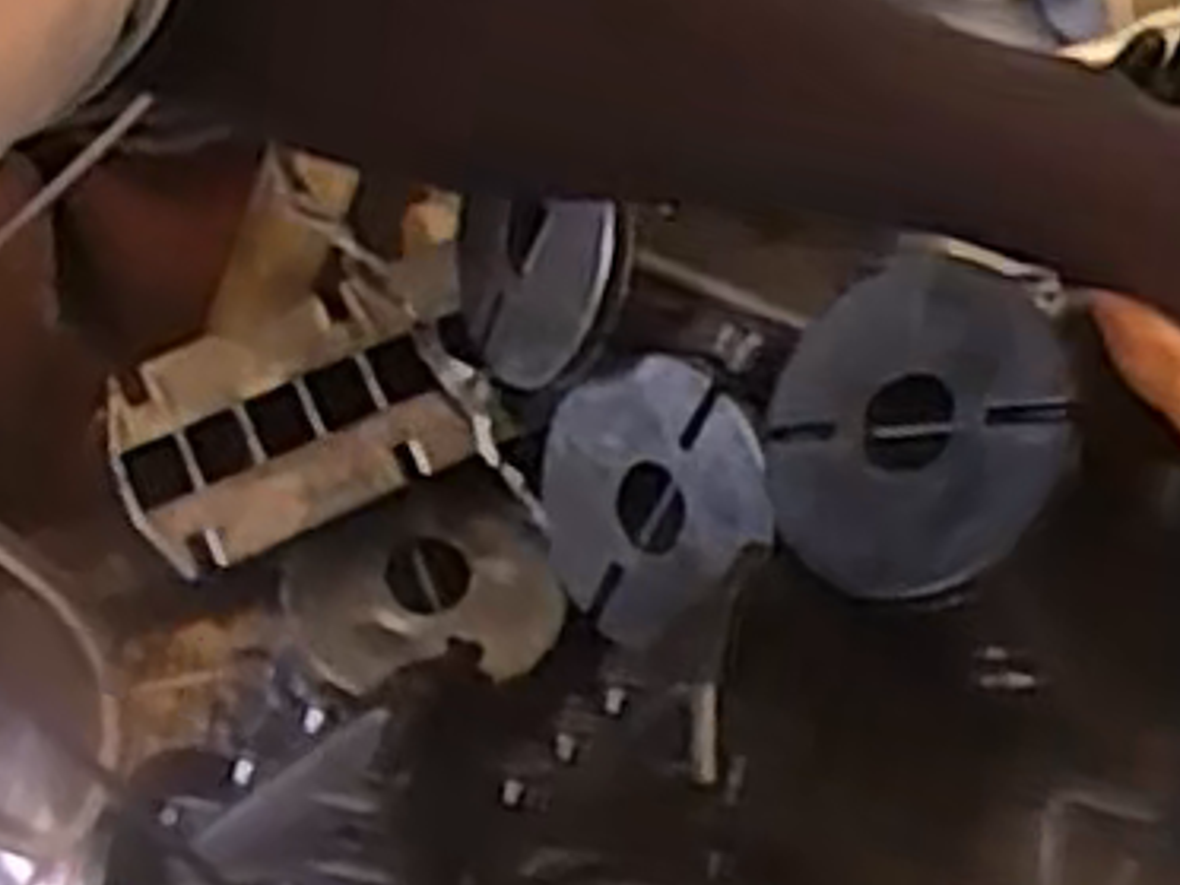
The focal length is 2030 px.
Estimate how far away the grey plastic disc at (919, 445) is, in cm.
67.1
